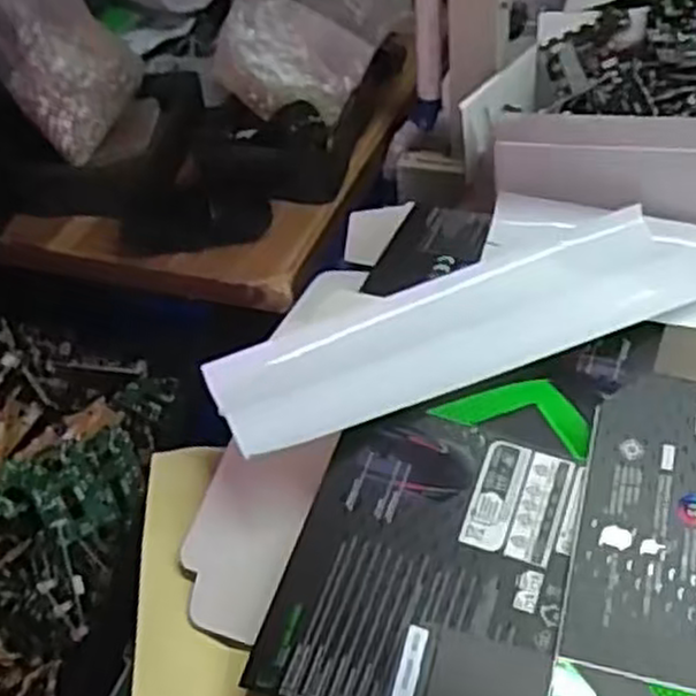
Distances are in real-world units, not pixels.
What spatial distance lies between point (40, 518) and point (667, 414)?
16.82 inches

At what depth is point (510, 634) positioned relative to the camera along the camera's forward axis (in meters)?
0.39

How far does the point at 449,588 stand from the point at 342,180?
389 mm

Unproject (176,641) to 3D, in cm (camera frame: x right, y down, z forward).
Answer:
(-8.6, 14.7, 43.7)

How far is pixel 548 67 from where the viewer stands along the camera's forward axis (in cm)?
67.5

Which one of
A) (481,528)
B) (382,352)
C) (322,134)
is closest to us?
(481,528)

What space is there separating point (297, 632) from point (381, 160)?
0.47m

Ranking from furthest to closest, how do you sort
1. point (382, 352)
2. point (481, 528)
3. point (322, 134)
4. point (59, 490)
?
point (322, 134)
point (59, 490)
point (382, 352)
point (481, 528)

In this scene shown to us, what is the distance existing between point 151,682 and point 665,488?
0.875 feet

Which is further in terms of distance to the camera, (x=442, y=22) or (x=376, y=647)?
(x=442, y=22)

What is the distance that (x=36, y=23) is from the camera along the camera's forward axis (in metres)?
0.69

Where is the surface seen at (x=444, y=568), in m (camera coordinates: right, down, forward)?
(0.046, 0.105, 0.412)

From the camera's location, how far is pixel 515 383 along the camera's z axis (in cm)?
47.1

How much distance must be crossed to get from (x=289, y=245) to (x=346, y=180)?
8.8cm

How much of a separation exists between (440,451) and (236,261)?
0.913 feet

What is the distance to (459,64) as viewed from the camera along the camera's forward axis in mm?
681

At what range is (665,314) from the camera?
494 millimetres

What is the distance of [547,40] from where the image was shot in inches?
26.37

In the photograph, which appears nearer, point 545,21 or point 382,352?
point 382,352

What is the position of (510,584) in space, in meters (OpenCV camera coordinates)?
(0.076, 0.111, 0.405)

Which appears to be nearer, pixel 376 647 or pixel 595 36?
pixel 376 647

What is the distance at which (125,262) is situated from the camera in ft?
2.30

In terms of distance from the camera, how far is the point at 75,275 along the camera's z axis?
2.417 feet
